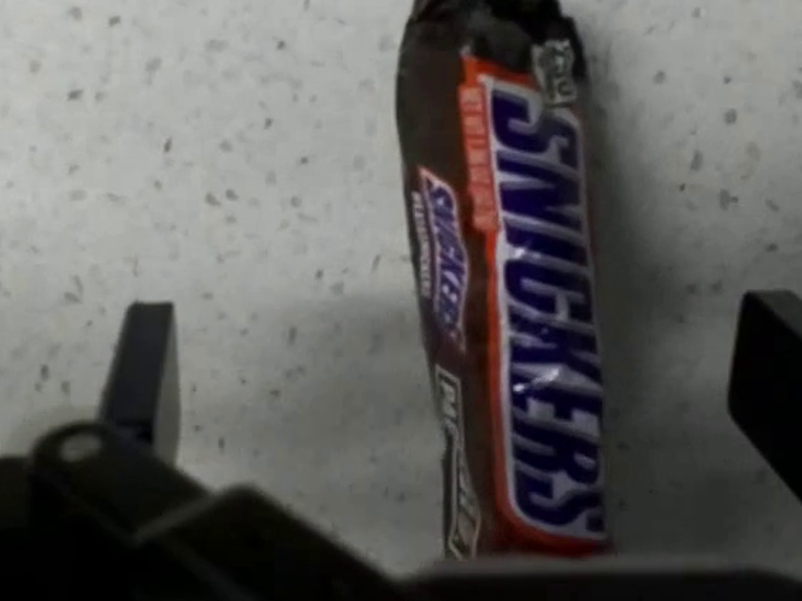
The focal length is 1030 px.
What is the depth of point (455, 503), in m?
0.19
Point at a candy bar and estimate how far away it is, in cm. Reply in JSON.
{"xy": [529, 262], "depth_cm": 16.5}
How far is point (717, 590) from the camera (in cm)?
9.0
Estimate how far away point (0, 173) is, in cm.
20.6
